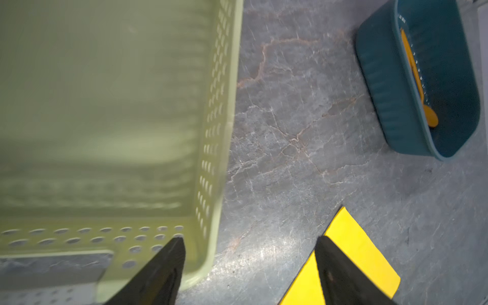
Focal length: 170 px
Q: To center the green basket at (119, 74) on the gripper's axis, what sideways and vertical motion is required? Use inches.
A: 4.8 inches left; 2.9 inches up.
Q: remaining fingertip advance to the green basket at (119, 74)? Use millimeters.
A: 121 millimeters.
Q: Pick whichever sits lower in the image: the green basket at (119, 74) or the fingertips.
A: The fingertips.
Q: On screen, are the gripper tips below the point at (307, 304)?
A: No.
